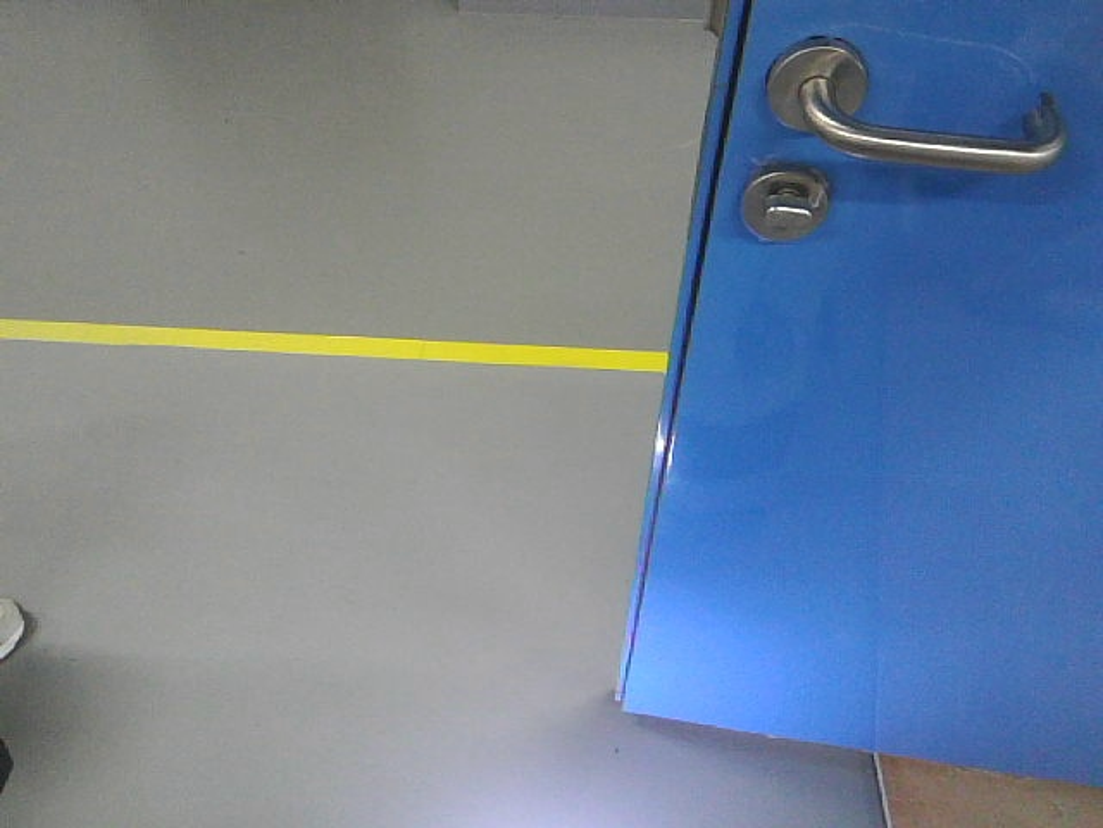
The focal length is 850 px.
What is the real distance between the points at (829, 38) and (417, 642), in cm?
111.8
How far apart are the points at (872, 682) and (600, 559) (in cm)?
51.3
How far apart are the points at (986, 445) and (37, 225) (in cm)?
210.6
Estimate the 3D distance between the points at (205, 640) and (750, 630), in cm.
87.8
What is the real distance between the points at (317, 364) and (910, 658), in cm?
122.8
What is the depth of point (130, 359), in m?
1.774
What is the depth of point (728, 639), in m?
1.023
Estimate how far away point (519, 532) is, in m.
1.477
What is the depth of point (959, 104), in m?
0.478
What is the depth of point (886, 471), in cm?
74.0
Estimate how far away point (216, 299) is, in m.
1.869
